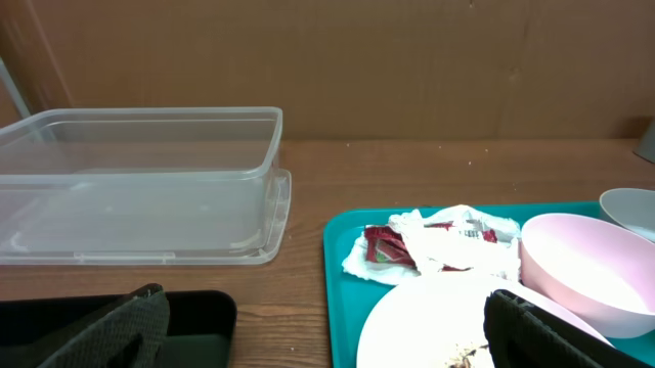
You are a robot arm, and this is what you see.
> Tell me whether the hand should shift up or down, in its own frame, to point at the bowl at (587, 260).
Down.
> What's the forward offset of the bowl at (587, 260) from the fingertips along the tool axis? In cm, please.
Around 18.6 cm.
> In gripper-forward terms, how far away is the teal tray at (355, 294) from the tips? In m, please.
Around 0.156 m.
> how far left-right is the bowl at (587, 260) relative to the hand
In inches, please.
10.0 in to the right.
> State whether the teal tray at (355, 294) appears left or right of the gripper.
Right.
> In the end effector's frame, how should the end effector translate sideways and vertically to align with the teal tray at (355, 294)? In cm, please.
2.5 cm to the right / 14.9 cm down.
